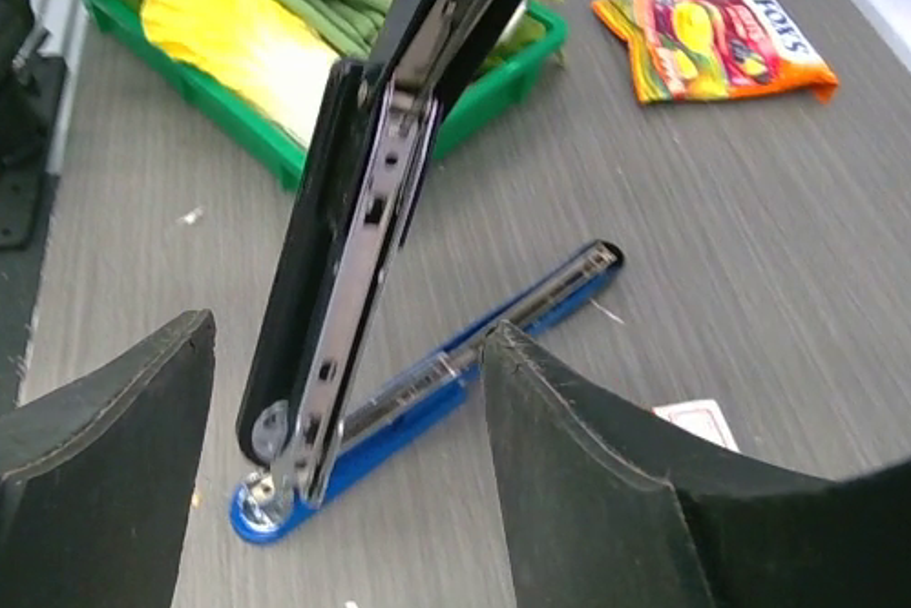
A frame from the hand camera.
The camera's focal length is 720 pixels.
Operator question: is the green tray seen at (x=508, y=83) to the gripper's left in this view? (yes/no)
No
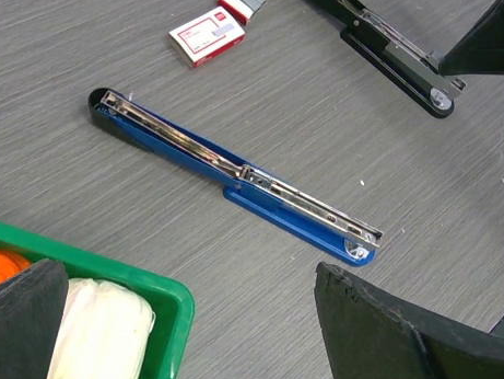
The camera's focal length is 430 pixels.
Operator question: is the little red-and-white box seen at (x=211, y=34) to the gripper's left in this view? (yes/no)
No
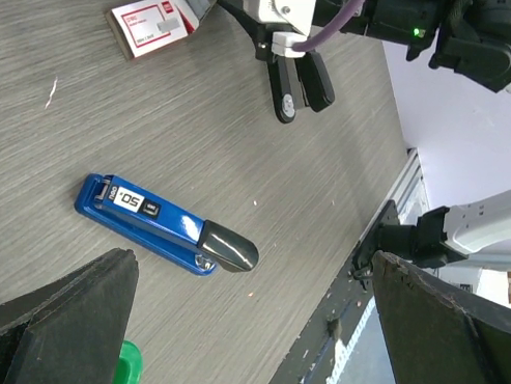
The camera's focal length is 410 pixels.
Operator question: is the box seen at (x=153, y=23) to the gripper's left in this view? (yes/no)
Yes
